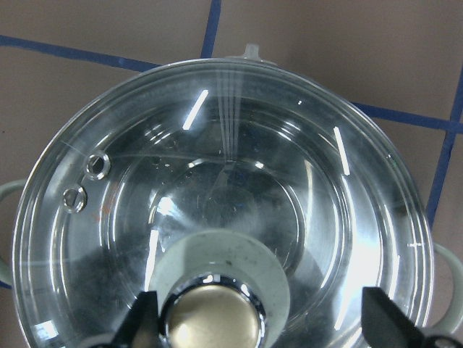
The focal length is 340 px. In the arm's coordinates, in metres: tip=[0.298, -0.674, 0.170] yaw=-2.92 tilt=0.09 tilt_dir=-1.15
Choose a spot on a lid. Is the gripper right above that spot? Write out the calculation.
Lid: pixel (236, 145)
Where the gripper would land: (258, 296)
Gap right in the image: about -0.010 m
Gap up in the image: about 0.077 m
Image right, in the arm's axes = (cos(yaw), sin(yaw)) = (cos(-2.92), sin(-2.92)) = (-0.976, -0.220)
Image up, in the arm's axes = (-sin(yaw), cos(yaw)) = (0.220, -0.976)
Move = gap right * image right + gap up * image up = -0.010 * (-0.976, -0.220) + 0.077 * (0.220, -0.976) = (0.027, -0.073) m
Target = tip + move = (0.298, -0.674) + (0.027, -0.073) = (0.325, -0.747) m
Distance to move = sqrt(0.027^2 + (-0.073)^2) = 0.078 m
Lined up (within 0.02 m)? 0.078 >= 0.02, so no
